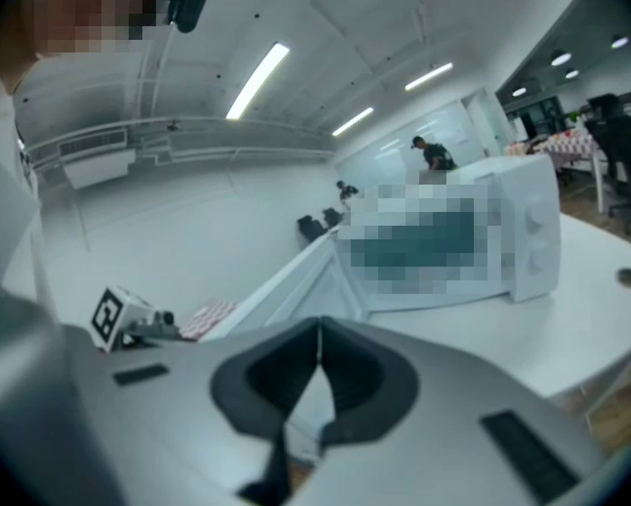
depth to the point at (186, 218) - 2.45 meters
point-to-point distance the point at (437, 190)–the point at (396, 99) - 5.79 meters
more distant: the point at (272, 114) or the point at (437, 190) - the point at (272, 114)
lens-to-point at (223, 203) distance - 2.93 meters
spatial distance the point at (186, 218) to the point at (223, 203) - 0.75 meters
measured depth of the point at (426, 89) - 2.94 meters
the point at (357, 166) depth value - 5.16 meters
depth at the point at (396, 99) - 3.52 meters
